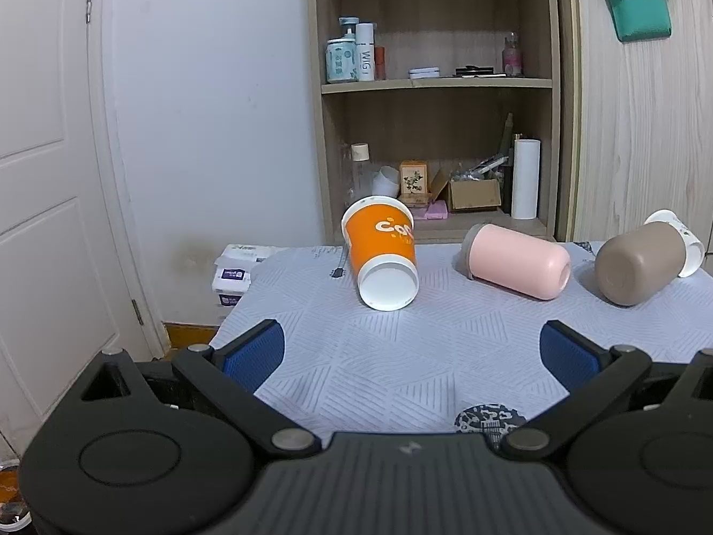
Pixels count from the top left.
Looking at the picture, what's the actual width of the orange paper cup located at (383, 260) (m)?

0.072 m.

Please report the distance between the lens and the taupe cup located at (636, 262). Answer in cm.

35.5 cm.

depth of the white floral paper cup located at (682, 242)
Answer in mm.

388 mm.

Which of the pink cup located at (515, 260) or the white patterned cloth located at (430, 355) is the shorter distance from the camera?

The white patterned cloth.

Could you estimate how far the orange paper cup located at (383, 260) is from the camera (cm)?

38.8 cm.

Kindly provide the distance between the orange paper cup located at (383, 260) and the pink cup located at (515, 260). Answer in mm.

140 mm.

